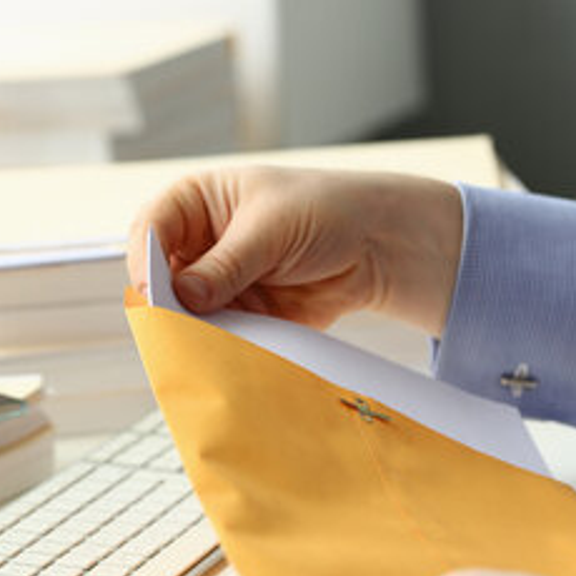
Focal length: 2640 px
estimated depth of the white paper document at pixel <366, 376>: 117.0 centimeters
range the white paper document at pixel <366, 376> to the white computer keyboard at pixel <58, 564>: 16.1 centimeters
